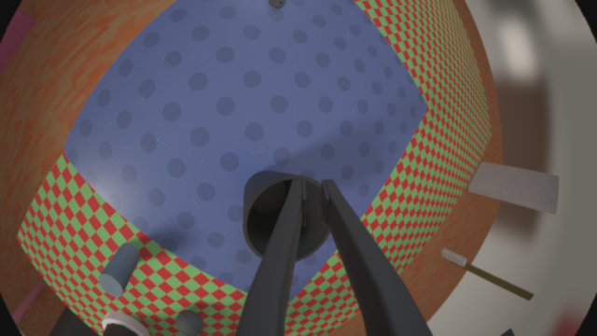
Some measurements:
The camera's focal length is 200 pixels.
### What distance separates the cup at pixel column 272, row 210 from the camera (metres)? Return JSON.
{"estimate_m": 0.240}

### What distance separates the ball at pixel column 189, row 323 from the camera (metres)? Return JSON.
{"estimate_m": 0.188}

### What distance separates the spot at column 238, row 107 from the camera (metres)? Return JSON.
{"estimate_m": 0.212}

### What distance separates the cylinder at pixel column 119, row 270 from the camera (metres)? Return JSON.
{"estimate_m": 0.133}

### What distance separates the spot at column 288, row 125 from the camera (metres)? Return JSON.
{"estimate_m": 0.237}

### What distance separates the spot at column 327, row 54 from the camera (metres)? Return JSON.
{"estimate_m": 0.241}

